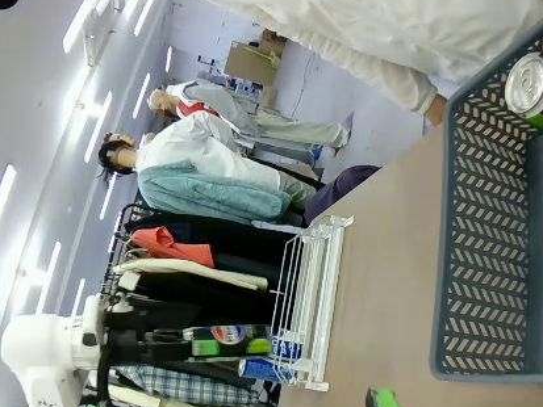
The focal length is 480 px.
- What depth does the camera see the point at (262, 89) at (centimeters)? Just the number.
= 526.5
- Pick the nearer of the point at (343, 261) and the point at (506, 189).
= point at (506, 189)
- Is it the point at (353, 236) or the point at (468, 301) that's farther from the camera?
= point at (353, 236)
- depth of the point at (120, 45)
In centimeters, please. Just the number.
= 460.0
